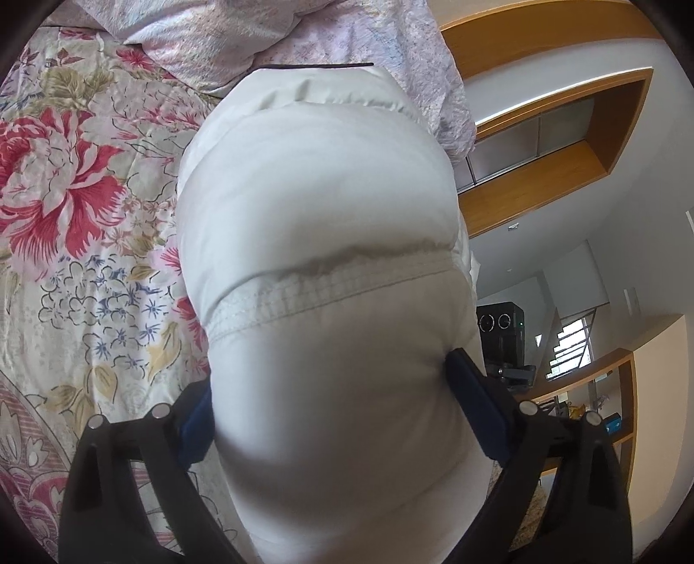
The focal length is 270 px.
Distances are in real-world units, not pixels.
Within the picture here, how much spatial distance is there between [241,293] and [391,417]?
6.7cm

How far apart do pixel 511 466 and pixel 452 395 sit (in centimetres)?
5.7

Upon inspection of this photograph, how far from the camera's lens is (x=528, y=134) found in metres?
1.05

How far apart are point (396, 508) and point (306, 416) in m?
0.06

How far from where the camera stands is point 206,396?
78 mm

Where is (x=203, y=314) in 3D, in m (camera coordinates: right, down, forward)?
(-0.054, 0.012, 0.090)

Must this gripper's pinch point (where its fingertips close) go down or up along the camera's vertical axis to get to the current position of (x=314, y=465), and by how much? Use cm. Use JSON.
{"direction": "down", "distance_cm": 2.6}

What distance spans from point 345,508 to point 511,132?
5.127ft

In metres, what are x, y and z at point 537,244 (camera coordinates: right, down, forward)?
(1.848, -0.377, 2.069)

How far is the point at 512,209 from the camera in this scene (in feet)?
4.49

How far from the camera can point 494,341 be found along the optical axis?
286 millimetres

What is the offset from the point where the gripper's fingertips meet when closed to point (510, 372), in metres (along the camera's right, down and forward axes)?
(0.152, 0.047, 0.071)

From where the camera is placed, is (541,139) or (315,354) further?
(541,139)

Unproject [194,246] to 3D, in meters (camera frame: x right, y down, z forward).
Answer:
(-0.060, -0.015, 0.093)

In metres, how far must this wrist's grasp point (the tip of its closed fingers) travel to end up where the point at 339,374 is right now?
0.05

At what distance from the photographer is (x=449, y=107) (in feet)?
1.35

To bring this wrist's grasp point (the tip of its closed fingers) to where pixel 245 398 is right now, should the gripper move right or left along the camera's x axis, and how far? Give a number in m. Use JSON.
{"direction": "left", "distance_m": 0.031}

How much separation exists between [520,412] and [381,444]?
0.05 metres

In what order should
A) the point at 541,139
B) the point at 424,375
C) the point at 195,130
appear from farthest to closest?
the point at 541,139 > the point at 195,130 > the point at 424,375

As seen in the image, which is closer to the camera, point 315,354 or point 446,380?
point 315,354

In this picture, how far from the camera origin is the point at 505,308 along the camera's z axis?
282mm

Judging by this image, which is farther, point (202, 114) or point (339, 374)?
point (202, 114)

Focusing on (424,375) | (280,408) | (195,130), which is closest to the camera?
(280,408)

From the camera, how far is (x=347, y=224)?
0.09 meters

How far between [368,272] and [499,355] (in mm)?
271

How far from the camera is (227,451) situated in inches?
2.94

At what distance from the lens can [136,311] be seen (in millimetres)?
102
